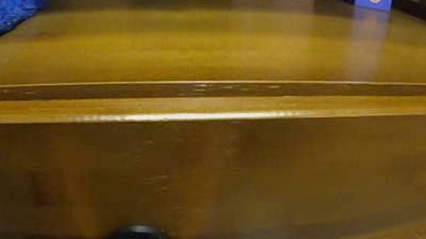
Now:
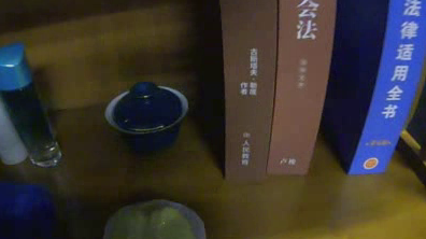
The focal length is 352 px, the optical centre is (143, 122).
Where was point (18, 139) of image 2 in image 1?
out of view
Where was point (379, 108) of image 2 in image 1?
out of view
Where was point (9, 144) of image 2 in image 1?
out of view
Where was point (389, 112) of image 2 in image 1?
out of view
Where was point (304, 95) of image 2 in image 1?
out of view
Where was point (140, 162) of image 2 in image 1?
out of view
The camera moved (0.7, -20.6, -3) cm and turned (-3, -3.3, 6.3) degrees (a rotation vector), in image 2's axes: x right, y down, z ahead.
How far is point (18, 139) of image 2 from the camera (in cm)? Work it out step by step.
In image 1: out of view, so can't triangulate
Estimated depth ≈ 34.1 cm
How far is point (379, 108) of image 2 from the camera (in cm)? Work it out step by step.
In image 1: out of view, so can't triangulate
Estimated depth ≈ 22.4 cm
